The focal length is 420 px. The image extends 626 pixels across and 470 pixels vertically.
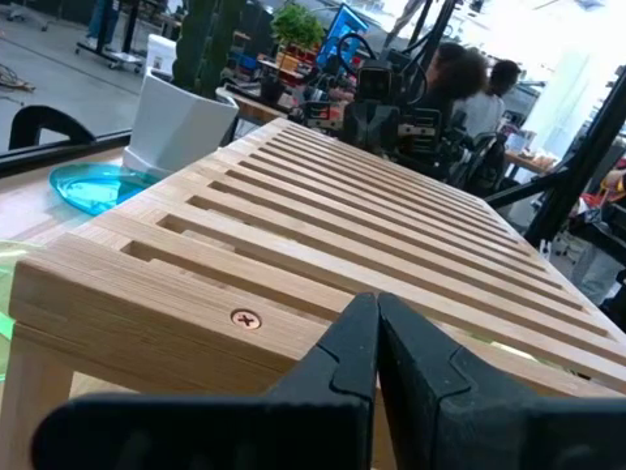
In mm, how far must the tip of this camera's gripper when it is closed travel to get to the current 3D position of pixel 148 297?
63

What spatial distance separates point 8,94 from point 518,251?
4.162 m

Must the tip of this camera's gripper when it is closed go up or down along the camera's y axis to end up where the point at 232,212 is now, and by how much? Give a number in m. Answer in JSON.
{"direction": "up", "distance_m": 0.030}

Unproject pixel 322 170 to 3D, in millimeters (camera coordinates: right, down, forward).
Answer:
(8, -48, 316)

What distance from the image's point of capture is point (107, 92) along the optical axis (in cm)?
443.1

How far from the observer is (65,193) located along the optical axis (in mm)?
485

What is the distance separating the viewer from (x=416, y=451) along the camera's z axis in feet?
0.228

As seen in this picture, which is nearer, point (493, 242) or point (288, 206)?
point (288, 206)

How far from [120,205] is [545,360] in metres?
0.183

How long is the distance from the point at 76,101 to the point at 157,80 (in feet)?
12.669

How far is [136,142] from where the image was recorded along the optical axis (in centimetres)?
62.4

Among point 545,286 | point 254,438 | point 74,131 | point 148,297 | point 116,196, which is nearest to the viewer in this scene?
point 254,438

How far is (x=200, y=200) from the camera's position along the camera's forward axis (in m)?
0.189

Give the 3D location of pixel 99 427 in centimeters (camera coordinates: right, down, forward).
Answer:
(-1.7, 1.6, 3.5)

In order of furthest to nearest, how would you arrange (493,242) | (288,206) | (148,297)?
(493,242), (288,206), (148,297)

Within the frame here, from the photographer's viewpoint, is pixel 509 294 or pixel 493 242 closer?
pixel 509 294

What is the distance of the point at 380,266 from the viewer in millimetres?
194

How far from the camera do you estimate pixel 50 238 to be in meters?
0.415

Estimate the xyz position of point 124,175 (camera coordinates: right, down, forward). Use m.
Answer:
(-0.253, -0.080, 0.586)

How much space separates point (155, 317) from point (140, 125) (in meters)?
0.566

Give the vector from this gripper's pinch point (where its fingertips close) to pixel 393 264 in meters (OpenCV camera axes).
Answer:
(0.020, -0.006, 0.089)

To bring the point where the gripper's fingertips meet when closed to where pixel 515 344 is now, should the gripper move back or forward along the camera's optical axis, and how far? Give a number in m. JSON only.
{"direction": "forward", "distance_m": 0.064}

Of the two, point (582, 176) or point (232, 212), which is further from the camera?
point (582, 176)

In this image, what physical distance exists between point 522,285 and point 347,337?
0.204 metres

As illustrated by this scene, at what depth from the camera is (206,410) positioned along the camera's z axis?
0.114 feet

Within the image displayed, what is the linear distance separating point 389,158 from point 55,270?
0.490 meters

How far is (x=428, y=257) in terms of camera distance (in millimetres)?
226
